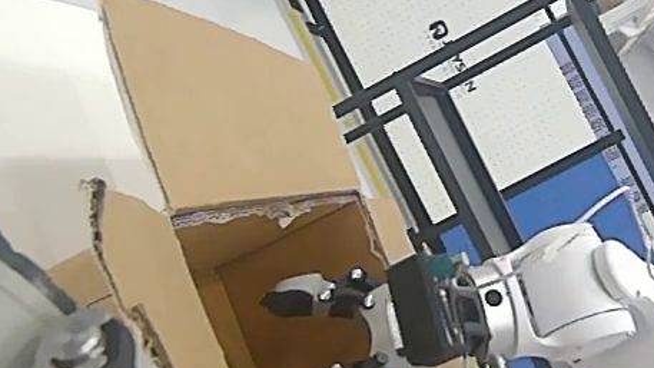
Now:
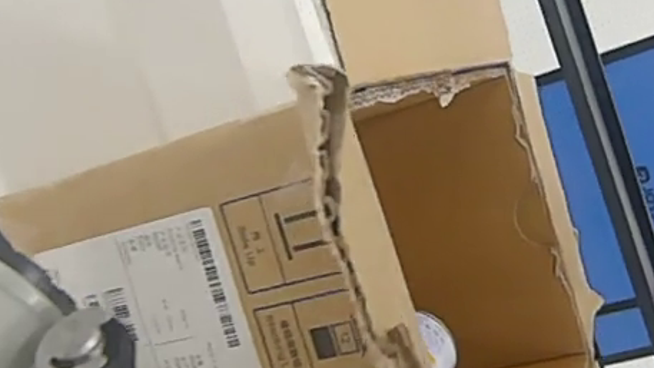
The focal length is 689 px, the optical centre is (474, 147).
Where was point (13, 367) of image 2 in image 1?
on the gripper
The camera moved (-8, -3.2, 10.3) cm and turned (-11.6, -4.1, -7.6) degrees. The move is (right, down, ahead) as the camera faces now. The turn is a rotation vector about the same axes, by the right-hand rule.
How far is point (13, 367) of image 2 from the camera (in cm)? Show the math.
In image 1: it moves with the camera, so can't triangulate
Depth ≈ 7.8 cm
